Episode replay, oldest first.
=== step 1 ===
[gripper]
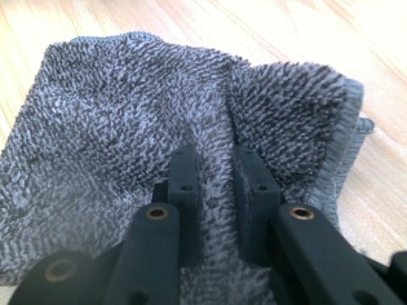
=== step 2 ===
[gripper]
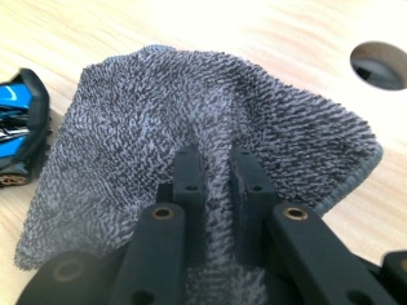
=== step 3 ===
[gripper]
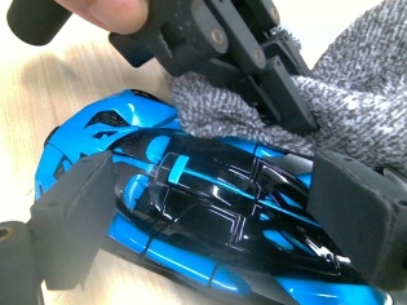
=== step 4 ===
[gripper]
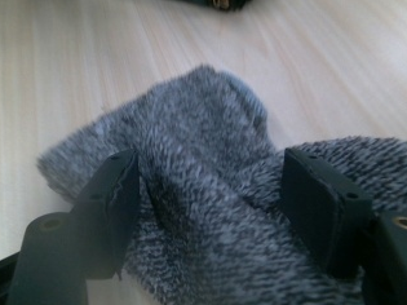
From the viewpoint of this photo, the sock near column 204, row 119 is 0.12 meters away.
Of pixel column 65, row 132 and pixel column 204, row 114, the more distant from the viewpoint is pixel column 65, row 132.
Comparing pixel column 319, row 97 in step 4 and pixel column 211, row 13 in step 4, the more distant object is pixel column 211, row 13 in step 4.
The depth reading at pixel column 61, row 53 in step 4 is 0.20 meters.
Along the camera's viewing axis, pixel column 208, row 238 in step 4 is 0.08 meters out.
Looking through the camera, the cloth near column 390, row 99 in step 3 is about 0.12 meters away.
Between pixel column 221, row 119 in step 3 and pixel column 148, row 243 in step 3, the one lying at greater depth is pixel column 221, row 119 in step 3.
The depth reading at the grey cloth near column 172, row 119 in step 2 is 0.13 meters.
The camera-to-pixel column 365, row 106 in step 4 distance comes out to 0.17 meters.
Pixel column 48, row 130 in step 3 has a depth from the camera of 0.14 meters.
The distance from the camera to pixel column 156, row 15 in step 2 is 0.24 meters.
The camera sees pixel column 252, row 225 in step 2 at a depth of 0.08 meters.
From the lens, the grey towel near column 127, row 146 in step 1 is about 0.10 meters away.
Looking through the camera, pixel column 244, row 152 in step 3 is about 0.10 meters away.
